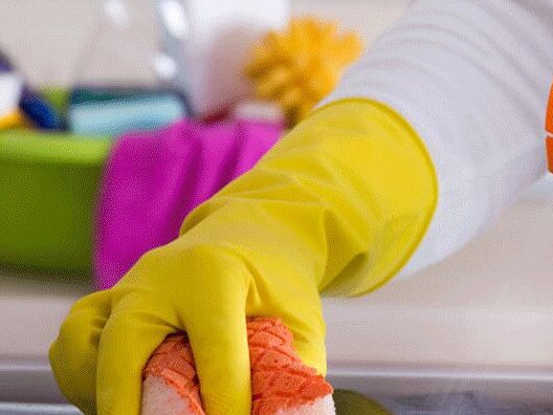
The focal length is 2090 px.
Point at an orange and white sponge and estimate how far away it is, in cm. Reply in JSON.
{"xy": [272, 412], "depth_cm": 100.3}
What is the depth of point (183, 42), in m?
1.844
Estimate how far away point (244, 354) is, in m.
1.017
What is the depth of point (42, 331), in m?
1.723
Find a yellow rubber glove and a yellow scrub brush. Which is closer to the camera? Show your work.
Yellow rubber glove: pixel (253, 266), depth ≈ 104.8 cm
Yellow scrub brush: pixel (301, 64), depth ≈ 184.1 cm
Depths: 104.8 < 184.1
Closer to the camera: yellow rubber glove
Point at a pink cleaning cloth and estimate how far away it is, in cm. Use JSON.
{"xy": [166, 184], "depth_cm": 171.3}
